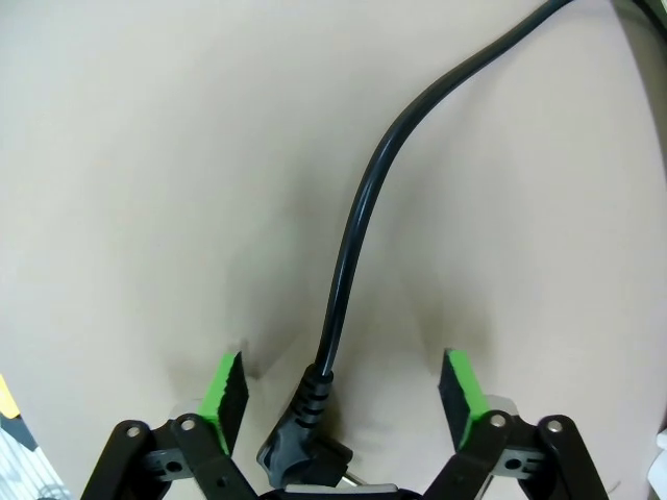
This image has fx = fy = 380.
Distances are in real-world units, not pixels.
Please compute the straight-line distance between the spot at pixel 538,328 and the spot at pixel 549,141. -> 3.4 inches
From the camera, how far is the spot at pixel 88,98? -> 5.3 inches
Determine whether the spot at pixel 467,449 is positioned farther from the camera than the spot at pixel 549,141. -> no
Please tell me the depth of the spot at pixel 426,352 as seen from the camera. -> 6.2 inches
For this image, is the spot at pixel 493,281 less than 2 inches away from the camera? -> no
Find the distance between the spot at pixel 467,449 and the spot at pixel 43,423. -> 8.9 inches
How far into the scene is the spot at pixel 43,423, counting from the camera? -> 6.3 inches
